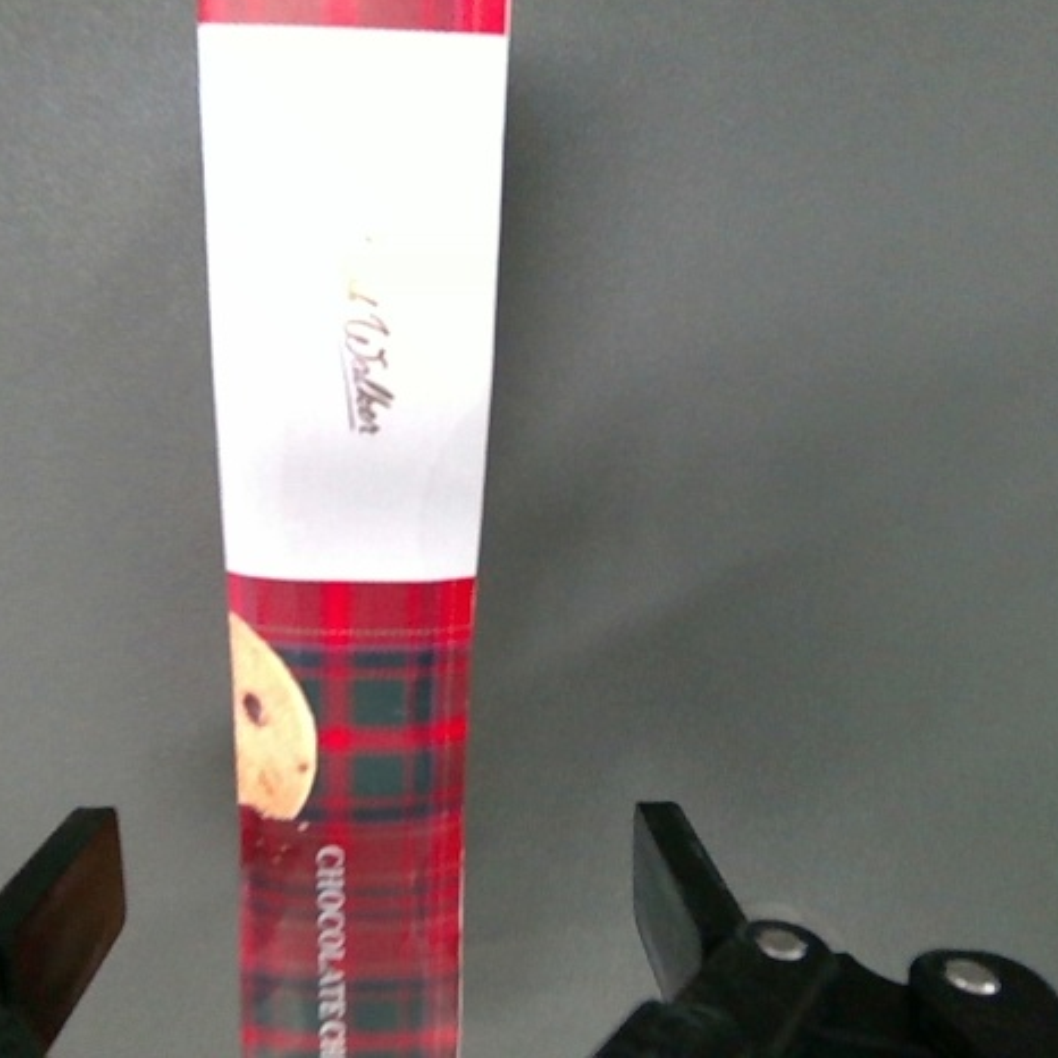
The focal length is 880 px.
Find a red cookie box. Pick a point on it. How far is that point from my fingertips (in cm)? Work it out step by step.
Where the fingertips would meet: at (370, 807), depth ≈ 16.3 cm
Red cookie box: at (359, 536), depth ≈ 13.3 cm
Forward = object depth - fingertip depth = 13.3 - 16.3 = -3.0 cm
Right of the fingertips ≈ 0.1 cm
Down from the fingertips ≈ -5.1 cm
Distance = √(forward² + right² + down²) = √((-3.0)² + 0.1² + (-5.1)²) = 5.9 cm
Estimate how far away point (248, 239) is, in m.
0.121
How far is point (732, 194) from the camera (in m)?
0.198
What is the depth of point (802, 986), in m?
0.095
